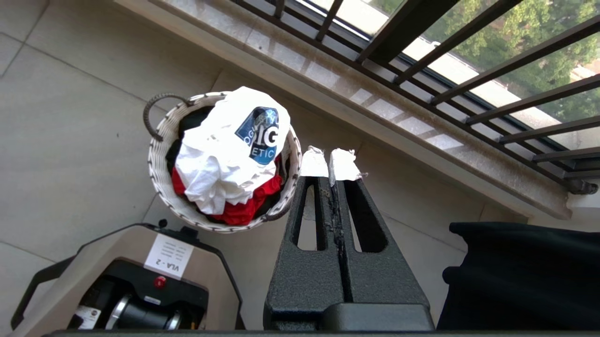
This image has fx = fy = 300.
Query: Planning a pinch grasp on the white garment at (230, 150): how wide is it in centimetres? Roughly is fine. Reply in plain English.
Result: 21 cm, roughly.
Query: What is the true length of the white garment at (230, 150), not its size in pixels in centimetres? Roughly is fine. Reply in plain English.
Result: 31 cm, roughly.
